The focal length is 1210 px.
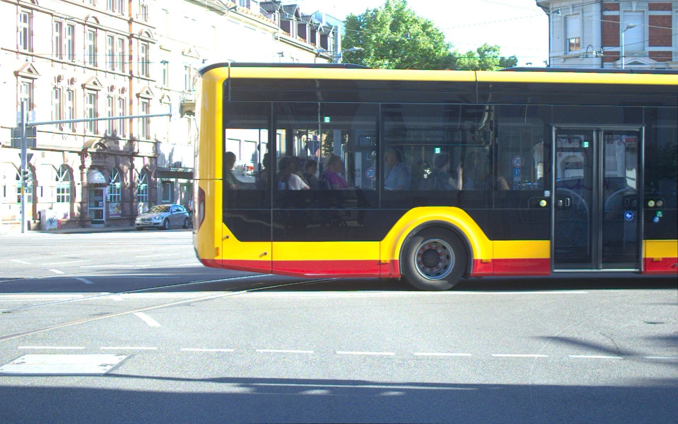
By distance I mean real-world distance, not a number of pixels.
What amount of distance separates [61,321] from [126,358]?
2934 mm

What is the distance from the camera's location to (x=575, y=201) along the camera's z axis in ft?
57.5

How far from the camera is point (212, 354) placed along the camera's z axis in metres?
10.7

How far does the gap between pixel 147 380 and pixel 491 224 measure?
29.5ft

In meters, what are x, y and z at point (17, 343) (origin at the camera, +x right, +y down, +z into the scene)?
(-2.99, 1.26, 11.34)

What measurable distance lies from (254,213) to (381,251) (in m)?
1.88

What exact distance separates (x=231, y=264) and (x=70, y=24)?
51692 mm

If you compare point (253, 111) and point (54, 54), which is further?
point (54, 54)

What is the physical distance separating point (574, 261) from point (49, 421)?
11.2m

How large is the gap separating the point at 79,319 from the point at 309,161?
526 centimetres

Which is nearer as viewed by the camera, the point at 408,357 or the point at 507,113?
the point at 408,357

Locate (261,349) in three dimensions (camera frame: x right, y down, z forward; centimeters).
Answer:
(-68, 128, 1101)

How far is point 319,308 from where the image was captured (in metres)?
14.8

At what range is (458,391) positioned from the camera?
9036 millimetres

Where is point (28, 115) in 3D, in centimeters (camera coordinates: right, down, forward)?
(-1552, -458, 6083)

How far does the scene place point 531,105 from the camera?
17378 mm

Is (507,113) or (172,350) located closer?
(172,350)

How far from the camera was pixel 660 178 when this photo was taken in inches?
787

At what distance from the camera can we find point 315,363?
10.3 meters

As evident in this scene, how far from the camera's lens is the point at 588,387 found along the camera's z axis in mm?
9317

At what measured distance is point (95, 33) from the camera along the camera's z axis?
68.0 meters

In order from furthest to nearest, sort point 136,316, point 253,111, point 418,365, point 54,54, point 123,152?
point 123,152 → point 54,54 → point 253,111 → point 136,316 → point 418,365

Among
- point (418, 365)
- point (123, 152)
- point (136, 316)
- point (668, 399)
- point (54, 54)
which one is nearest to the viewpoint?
point (668, 399)
